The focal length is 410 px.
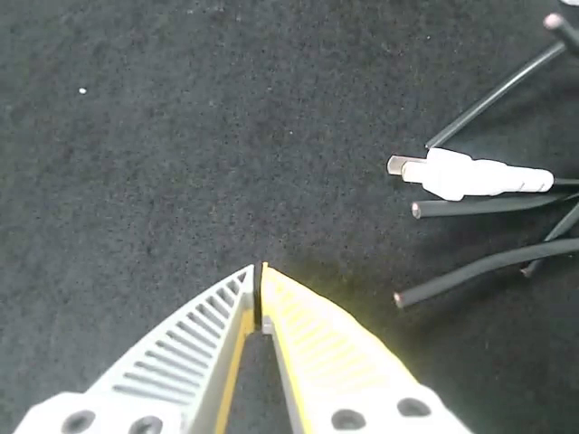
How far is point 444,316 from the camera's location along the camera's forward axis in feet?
0.459

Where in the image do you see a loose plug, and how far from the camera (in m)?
(470, 174), 0.131 m

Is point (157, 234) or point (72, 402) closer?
point (72, 402)

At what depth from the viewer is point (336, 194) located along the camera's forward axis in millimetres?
146

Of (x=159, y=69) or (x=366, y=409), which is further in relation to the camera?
(x=159, y=69)

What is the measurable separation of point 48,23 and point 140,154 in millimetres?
64

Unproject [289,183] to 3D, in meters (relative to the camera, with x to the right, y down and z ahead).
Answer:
(0.003, -0.010, 0.147)

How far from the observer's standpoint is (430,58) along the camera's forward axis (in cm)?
15.2

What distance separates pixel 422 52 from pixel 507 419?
13.0 cm

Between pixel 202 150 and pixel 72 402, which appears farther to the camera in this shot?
pixel 202 150

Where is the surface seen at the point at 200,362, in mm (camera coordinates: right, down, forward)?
(-17, 32, 88)

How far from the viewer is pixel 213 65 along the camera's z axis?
15.3 cm

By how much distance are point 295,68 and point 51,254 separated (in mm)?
110

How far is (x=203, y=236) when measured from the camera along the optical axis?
0.145 m

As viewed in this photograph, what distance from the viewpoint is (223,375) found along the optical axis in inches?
3.65

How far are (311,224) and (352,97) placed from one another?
0.162ft

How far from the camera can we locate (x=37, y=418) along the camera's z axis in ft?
0.224

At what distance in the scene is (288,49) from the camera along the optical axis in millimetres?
154
